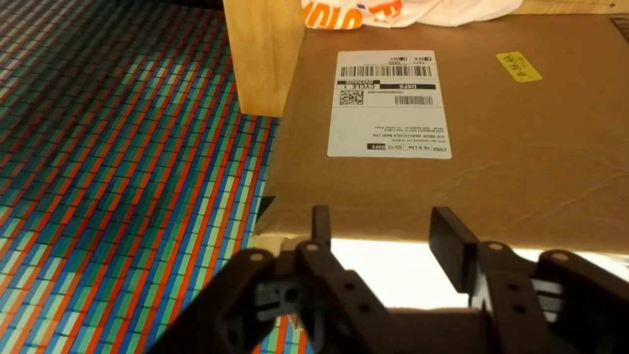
How much distance separates the camera from the surface at (86, 21) in meters?
1.197
Give the 3D distance separating the surface at (379, 100) and the surface at (311, 134). (in meters)
0.076
Can you tell how far the surface at (311, 134) is from the camera in meters?
0.321
How far back from the lens is the surface at (137, 184) in meters?
0.842
Which one is more in the foreground, the surface at (191, 51) or the surface at (204, 240)?
surface at (204, 240)
Distance from the surface at (191, 51) to the surface at (86, 21) in meters?
0.400
is the camera less than 0.52 metres away from the surface at (379, 100)
Return a boolean.
True
